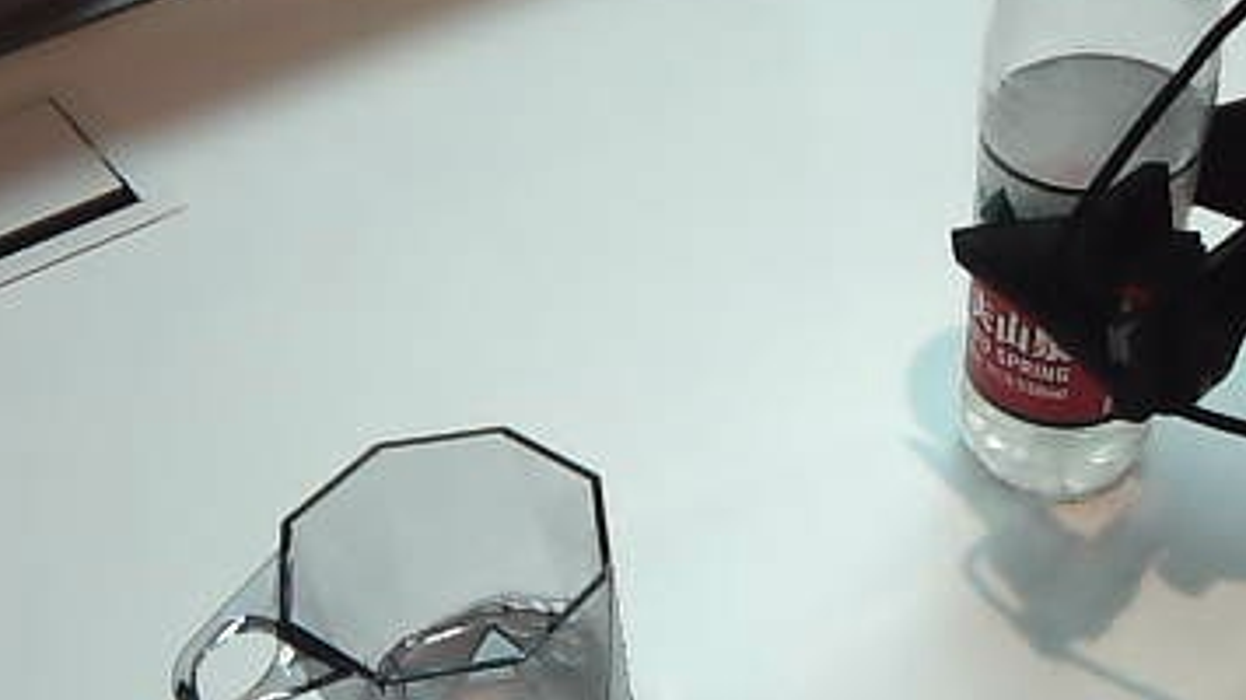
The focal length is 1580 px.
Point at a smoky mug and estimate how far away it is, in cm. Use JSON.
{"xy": [463, 621], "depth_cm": 44.8}
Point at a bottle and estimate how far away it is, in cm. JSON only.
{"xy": [1069, 85], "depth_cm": 41.1}
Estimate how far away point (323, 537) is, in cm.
39.3
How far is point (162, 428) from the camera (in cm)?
55.4
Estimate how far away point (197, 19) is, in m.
0.726
